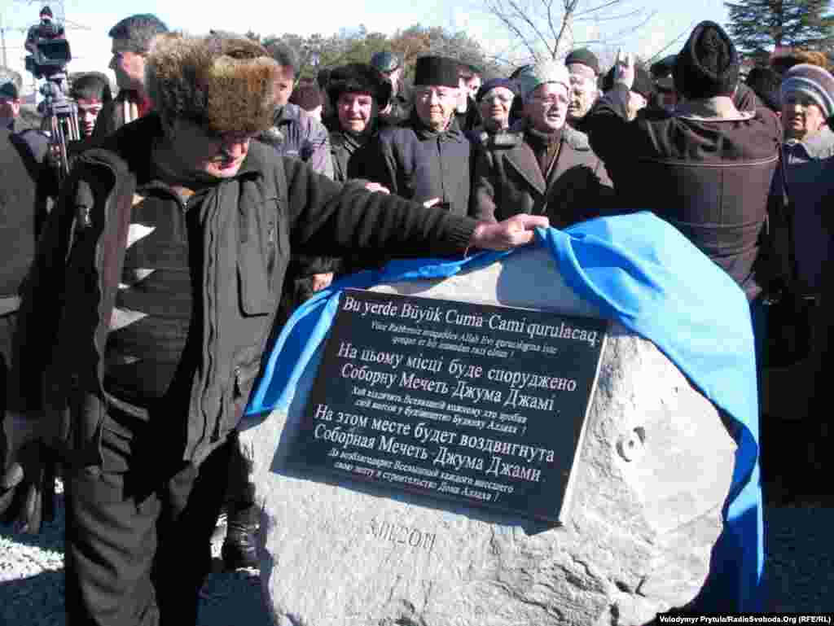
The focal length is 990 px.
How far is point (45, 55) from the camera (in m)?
5.316
